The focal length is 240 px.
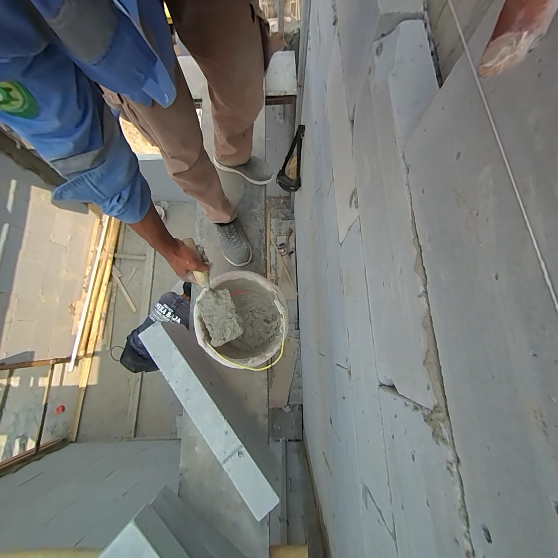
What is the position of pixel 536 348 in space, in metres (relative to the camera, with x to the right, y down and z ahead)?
(0.180, 0.048, 0.167)

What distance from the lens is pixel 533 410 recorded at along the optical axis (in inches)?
6.71

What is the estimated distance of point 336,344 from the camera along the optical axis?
2.586ft

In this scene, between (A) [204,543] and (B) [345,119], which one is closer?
(B) [345,119]

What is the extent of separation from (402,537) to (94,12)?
72.7cm

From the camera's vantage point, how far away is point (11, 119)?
256 mm

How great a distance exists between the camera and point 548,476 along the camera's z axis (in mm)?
162

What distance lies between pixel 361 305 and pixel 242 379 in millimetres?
557

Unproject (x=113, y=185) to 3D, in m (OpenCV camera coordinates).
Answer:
(-0.263, -0.149, 0.381)

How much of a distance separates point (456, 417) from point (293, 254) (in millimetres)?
2493

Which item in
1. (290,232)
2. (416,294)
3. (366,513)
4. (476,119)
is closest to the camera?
(476,119)

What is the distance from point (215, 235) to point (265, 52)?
0.607 meters

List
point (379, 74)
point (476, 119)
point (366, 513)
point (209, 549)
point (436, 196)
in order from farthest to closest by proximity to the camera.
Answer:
point (209, 549) → point (366, 513) → point (379, 74) → point (436, 196) → point (476, 119)

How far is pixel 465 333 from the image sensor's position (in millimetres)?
234

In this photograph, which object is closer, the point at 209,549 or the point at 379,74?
the point at 379,74

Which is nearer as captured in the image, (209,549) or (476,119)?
(476,119)

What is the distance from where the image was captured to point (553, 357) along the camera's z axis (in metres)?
0.157

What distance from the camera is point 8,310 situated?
1.961 metres

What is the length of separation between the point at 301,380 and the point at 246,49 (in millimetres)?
2396

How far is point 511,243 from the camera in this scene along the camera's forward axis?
0.183 m

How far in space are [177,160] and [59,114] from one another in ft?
1.257

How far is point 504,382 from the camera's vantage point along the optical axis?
19.3cm

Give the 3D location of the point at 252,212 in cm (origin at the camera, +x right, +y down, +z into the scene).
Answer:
(-11.5, -28.6, 103.5)
